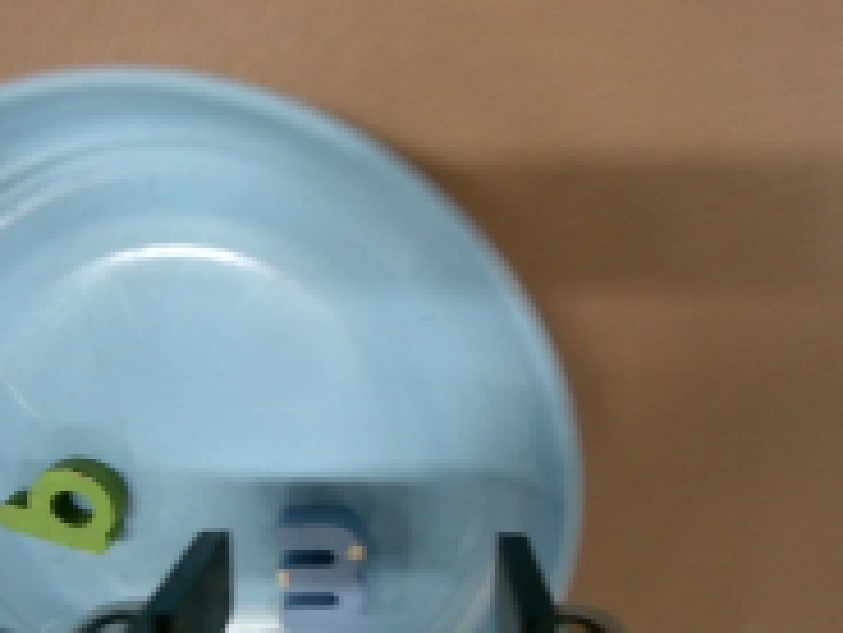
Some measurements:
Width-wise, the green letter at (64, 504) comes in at 2.6 cm.
